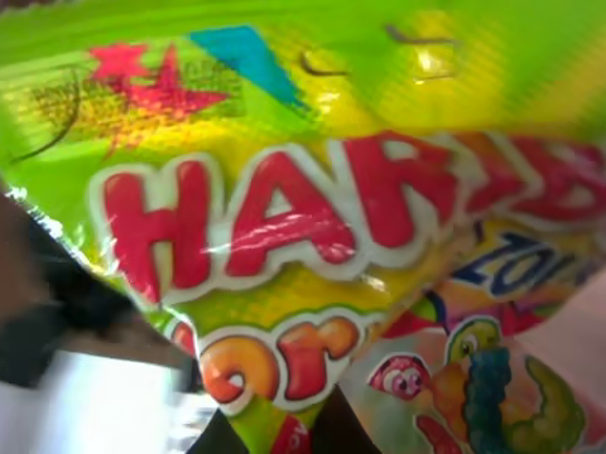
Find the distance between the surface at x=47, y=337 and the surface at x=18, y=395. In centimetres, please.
5.1cm.
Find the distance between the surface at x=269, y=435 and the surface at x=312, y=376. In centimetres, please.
1.2cm.
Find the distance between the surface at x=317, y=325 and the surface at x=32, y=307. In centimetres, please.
34.2cm.
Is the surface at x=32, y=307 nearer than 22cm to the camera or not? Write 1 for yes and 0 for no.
0
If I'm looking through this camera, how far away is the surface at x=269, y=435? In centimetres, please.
6.2cm.
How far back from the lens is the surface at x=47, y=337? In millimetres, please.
324mm.
